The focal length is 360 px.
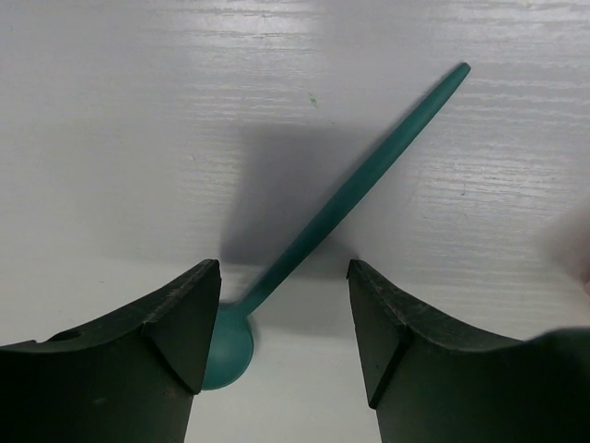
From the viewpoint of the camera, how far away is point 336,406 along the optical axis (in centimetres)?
19.6

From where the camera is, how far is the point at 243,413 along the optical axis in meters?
0.211

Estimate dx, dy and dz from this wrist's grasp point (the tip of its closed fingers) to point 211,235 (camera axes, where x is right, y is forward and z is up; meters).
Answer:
(-0.030, 0.002, 0.012)

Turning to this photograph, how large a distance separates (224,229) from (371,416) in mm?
88

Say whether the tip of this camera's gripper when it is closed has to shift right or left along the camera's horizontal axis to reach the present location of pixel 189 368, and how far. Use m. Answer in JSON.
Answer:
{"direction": "left", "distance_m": 0.026}

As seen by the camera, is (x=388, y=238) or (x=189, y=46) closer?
(x=189, y=46)

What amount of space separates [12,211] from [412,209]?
6.80 inches

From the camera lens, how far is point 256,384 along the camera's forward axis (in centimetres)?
19.6

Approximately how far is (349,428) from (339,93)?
18.1cm

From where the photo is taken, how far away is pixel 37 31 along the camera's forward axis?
12.1 cm

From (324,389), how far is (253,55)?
0.162 metres

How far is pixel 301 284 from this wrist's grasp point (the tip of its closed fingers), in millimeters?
15

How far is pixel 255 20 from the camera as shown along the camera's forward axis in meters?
0.110

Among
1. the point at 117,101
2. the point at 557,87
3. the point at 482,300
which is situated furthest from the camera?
the point at 482,300

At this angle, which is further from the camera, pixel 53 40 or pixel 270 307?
pixel 270 307

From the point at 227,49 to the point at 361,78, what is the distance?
44 mm

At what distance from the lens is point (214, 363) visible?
0.576ft

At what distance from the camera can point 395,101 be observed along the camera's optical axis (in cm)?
11.6

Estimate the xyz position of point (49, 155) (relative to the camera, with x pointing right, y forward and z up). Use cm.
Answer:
(-10.0, 14.4, 2.9)

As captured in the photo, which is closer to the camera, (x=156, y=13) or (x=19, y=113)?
(x=156, y=13)

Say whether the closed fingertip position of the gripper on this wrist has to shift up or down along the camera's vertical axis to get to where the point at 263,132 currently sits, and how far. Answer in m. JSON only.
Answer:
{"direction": "up", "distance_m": 0.049}

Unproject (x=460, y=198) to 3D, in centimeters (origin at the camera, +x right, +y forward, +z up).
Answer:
(5.9, 12.9, 1.0)

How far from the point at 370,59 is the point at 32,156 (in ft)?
0.447

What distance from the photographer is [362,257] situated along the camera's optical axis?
0.482 ft

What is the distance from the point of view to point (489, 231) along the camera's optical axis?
134mm

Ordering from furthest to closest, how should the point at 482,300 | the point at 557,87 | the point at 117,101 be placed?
the point at 482,300 → the point at 117,101 → the point at 557,87

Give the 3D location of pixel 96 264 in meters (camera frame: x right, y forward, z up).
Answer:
(-0.095, 0.169, -0.018)
